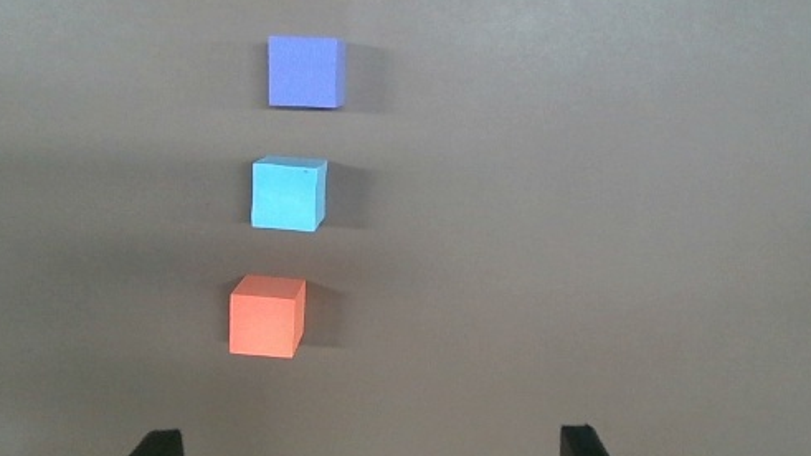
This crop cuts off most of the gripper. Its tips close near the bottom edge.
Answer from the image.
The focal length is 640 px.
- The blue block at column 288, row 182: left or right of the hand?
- Left
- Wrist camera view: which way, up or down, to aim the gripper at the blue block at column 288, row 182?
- Up
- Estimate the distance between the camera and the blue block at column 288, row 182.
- 57.6 centimetres
